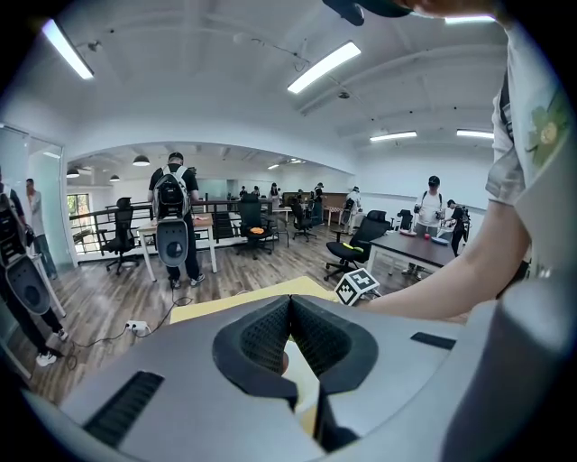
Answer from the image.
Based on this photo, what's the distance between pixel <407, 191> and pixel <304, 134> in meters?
4.02 m
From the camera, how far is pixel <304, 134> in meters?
3.63 m
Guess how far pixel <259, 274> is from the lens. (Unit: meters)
2.03 m
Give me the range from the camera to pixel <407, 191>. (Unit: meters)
3.80 m
